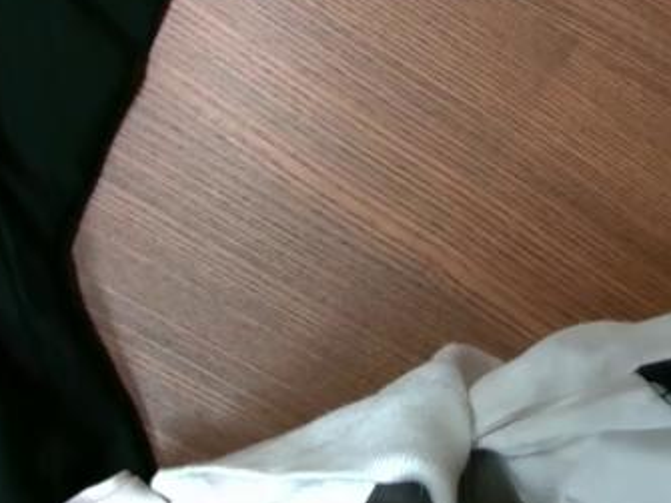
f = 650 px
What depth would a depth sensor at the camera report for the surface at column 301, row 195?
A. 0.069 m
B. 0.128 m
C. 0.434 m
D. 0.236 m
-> D.
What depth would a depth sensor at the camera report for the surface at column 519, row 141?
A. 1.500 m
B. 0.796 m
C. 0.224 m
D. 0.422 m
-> C.
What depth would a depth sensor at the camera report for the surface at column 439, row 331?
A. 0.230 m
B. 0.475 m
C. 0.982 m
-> A.
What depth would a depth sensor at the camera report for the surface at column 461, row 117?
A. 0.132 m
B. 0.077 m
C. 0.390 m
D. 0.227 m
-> D.
